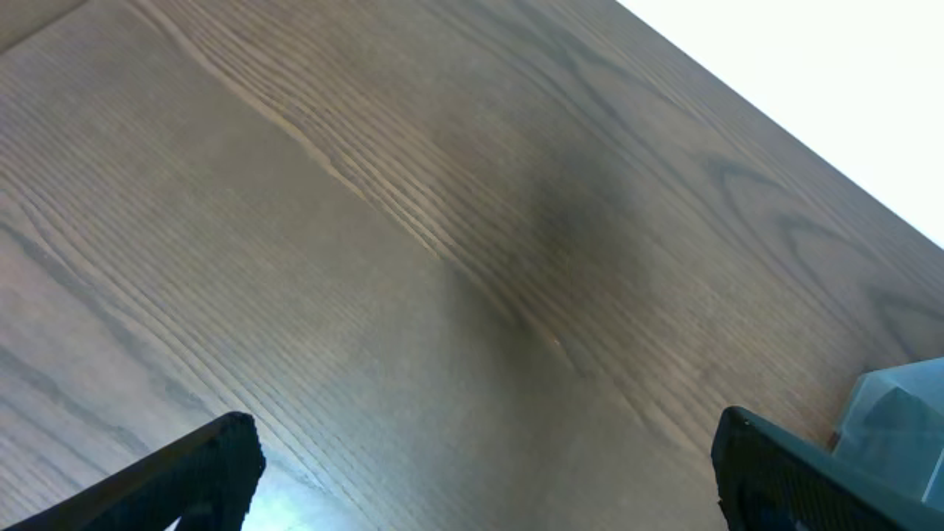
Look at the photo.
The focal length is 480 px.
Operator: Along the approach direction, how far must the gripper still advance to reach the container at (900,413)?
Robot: 21.1 cm
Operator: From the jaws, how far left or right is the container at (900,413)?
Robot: right: 33.2 cm
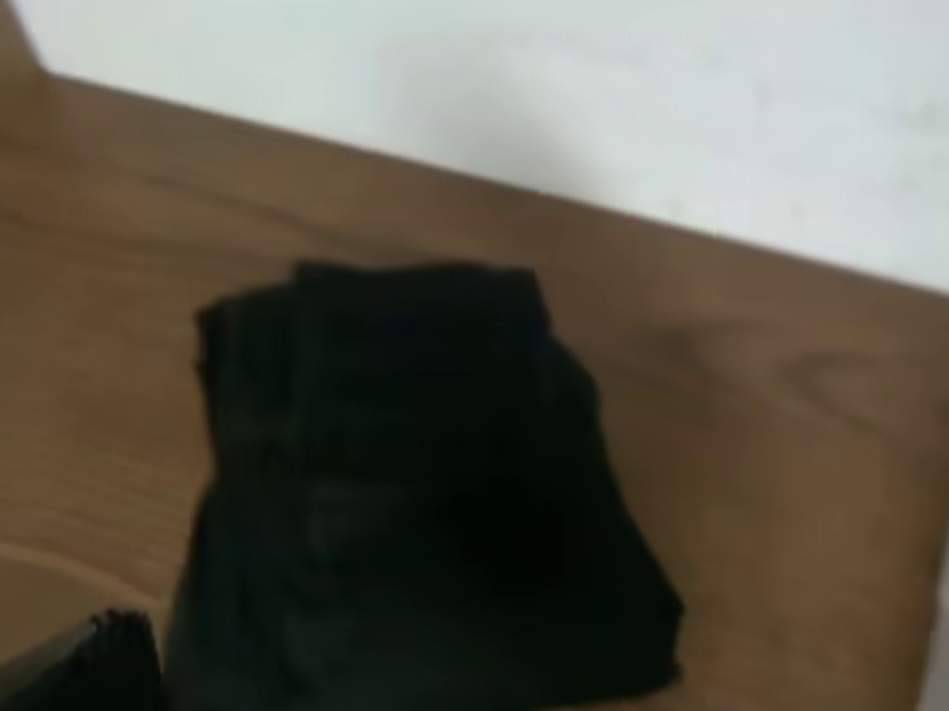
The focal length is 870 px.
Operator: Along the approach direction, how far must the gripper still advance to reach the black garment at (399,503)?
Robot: 29.6 cm
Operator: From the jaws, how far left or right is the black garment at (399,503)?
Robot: left: 7.8 cm
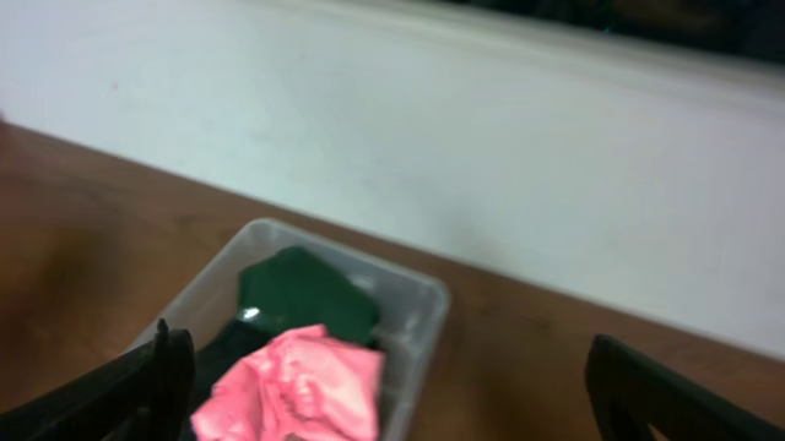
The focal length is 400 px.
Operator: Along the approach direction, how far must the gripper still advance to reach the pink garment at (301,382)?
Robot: 21.7 cm
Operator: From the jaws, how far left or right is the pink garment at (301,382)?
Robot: left: 8.8 cm
